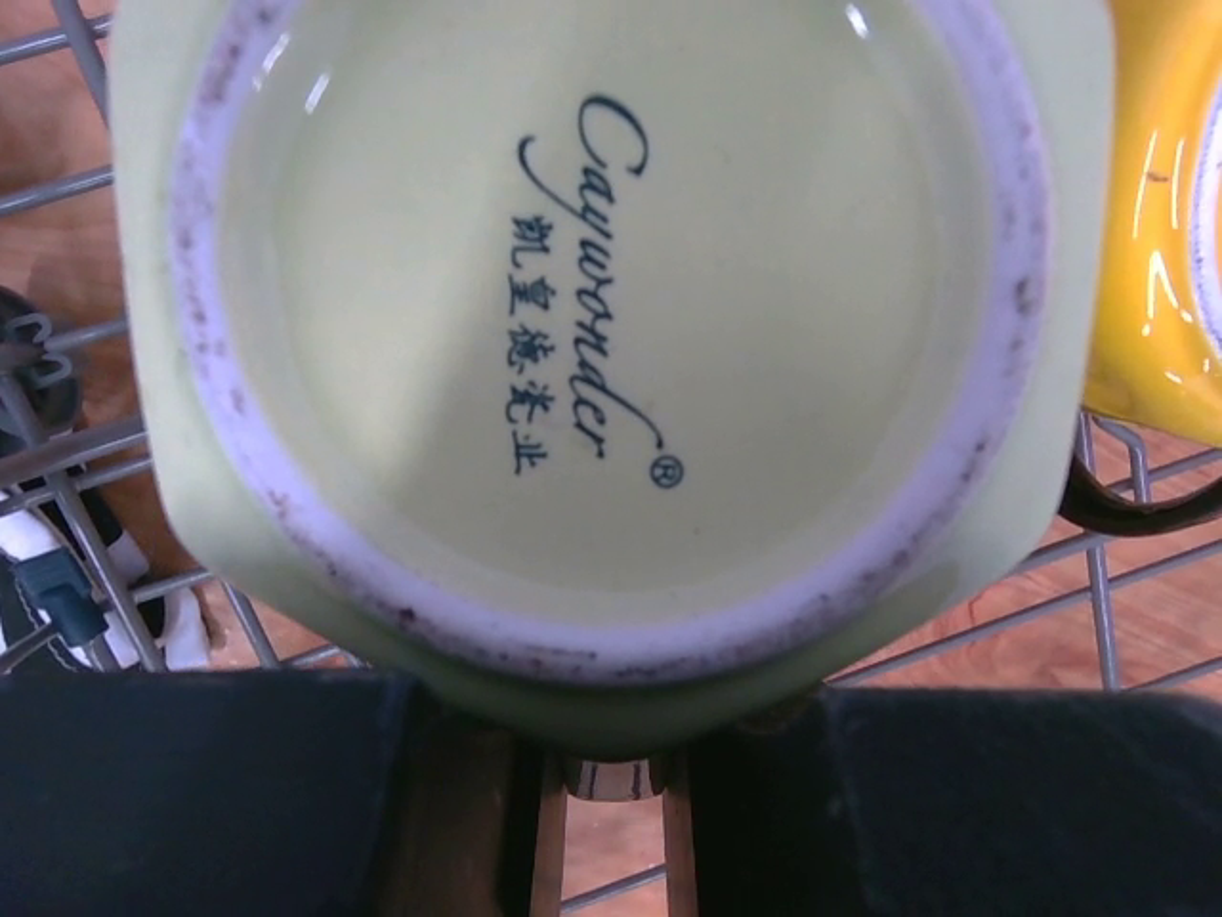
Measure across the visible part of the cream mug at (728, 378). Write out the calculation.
Physical span ≈ 8.3 cm
Edges: (140, 378), (1060, 378)
Span in the image = 1060 - 140 = 920 px
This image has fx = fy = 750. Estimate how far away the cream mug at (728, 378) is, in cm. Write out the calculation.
Depth = focal length · physical span / span in the image = 750 · 8.3 / 920 = 6.8 cm
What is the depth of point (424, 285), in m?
0.06
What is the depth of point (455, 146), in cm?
6.4
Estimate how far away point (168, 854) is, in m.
0.03
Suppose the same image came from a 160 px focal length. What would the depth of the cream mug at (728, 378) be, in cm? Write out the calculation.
Depth = focal length · physical span / span in the image = 160 · 8.3 / 920 = 1.4 cm
